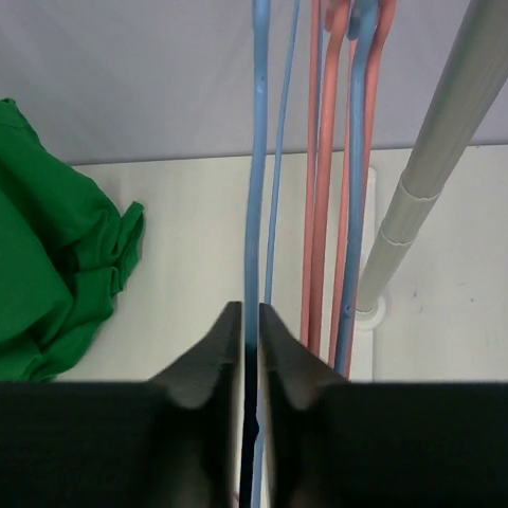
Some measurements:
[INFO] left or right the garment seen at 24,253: left
